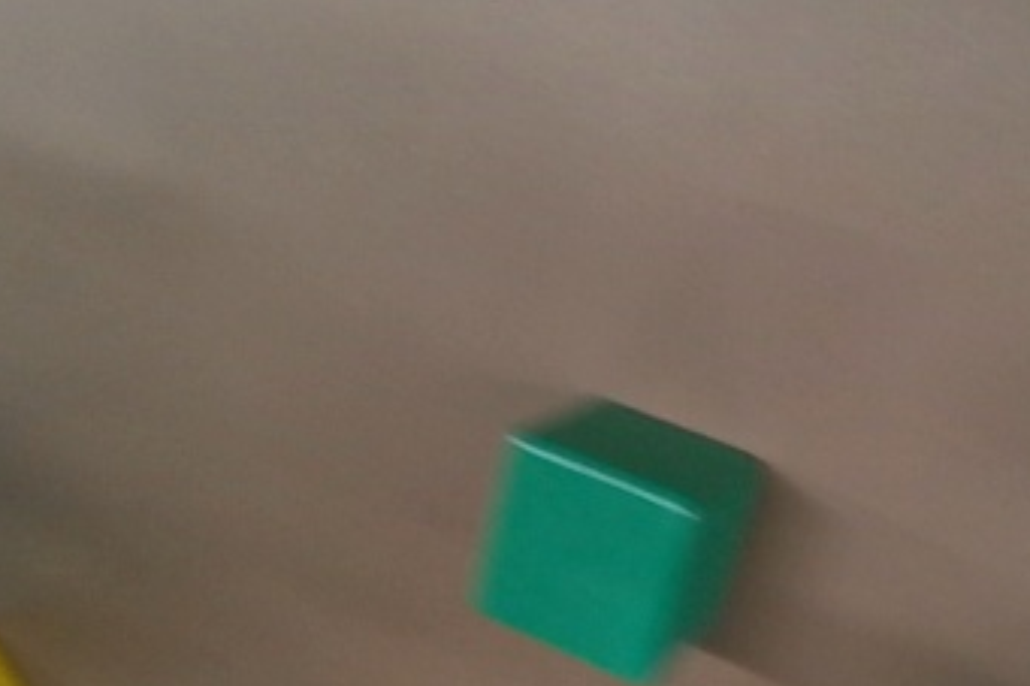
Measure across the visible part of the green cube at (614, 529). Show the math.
Physical span ≈ 6.6 cm
Endpoints: (567, 655), (657, 417)
Span in pixels = √((657 − 567)² + (655 − 417)²) = 254 px
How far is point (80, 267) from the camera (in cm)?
38.7
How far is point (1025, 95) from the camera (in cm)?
26.7
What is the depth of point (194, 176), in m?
0.362
